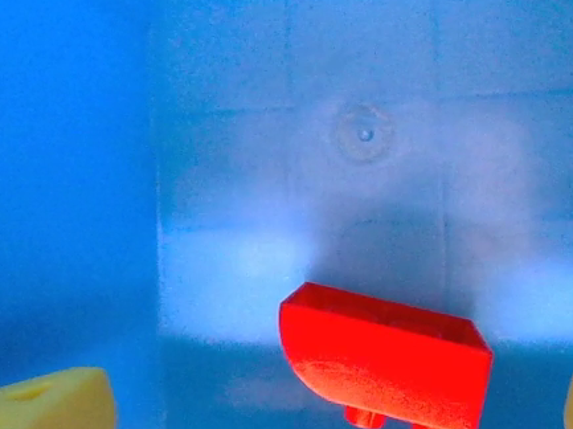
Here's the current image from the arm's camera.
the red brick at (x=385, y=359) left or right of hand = right
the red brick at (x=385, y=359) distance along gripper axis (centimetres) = 2.5
